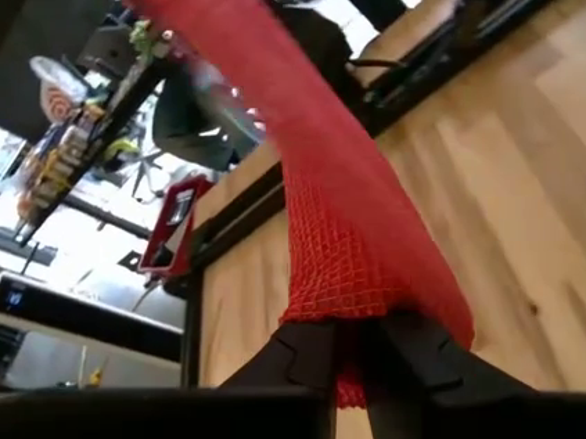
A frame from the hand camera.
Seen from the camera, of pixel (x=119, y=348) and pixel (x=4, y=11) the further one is pixel (x=4, y=11).
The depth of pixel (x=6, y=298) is 1.50 m.
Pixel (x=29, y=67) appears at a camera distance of 3.14 m.
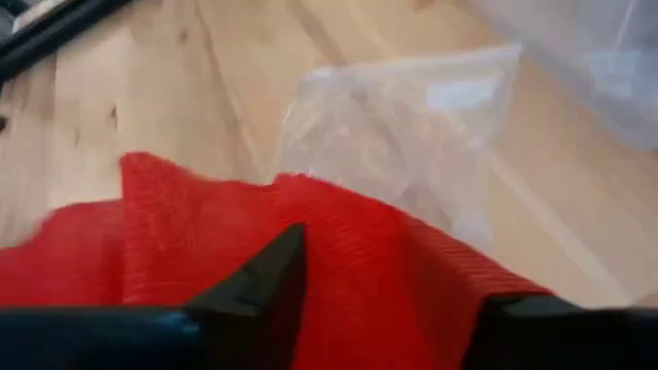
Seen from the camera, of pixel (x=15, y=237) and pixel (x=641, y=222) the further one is pixel (x=15, y=237).
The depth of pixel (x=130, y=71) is 0.39 m.
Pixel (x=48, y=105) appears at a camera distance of 0.42 m.
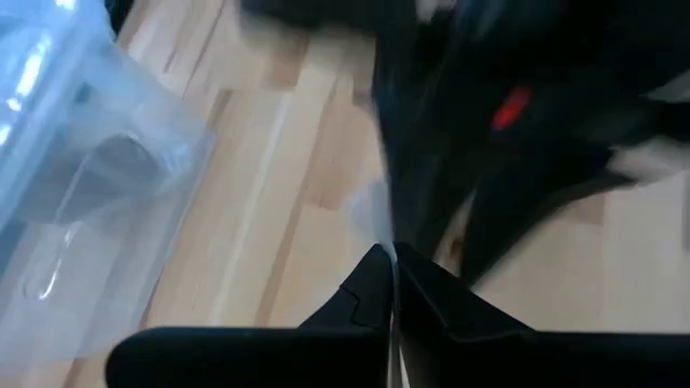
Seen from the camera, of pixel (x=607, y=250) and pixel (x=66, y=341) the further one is pixel (x=66, y=341).
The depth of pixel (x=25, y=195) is 0.19 m.
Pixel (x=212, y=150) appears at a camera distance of 0.34 m.
